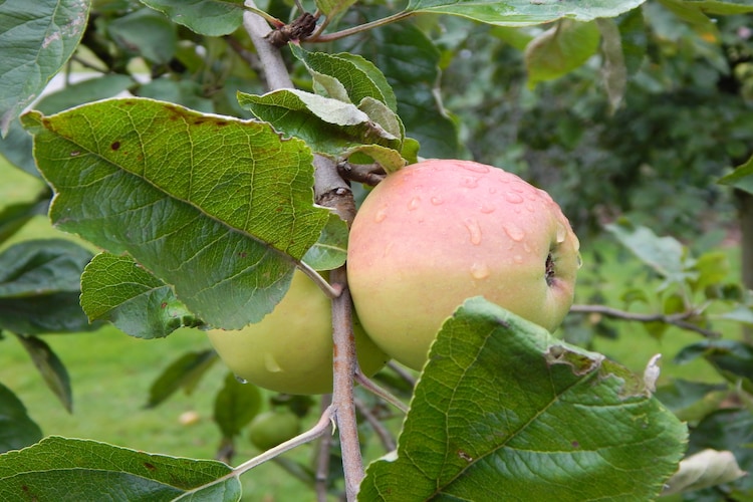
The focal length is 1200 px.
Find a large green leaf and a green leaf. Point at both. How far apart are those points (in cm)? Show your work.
Large green leaf: pixel (525, 422), depth ~ 32.0 cm
Green leaf: pixel (184, 198), depth ~ 33.9 cm
Gap across the image ~ 11.2 cm
Depth gap = 33.9 - 32.0 = 1.9 cm
Distance = sqrt(gap across the image**2 + depth gap**2) = sqrt(11.2**2 + 1.9**2) = 11.4 cm
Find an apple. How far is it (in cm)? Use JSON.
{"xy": [456, 252], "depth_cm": 34.9}
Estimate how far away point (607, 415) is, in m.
0.314
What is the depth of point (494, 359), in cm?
31.3
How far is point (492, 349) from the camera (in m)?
0.313
